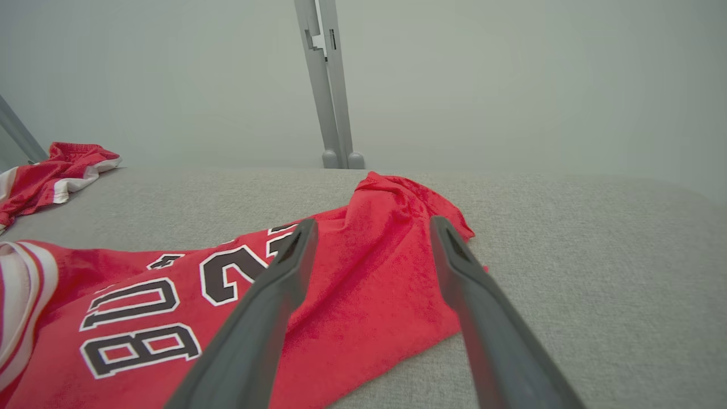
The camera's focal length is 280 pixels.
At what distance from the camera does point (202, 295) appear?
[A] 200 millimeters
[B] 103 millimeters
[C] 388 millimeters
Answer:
[A]
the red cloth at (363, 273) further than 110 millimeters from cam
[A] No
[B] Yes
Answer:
[B]
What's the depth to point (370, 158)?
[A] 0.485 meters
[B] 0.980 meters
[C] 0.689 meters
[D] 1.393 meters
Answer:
[C]
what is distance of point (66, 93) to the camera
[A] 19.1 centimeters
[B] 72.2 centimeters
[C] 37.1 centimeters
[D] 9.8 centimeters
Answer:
[B]
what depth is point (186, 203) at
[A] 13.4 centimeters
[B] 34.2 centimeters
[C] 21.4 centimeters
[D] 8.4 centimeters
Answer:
[B]
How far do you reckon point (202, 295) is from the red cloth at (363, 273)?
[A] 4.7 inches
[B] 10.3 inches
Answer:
[A]
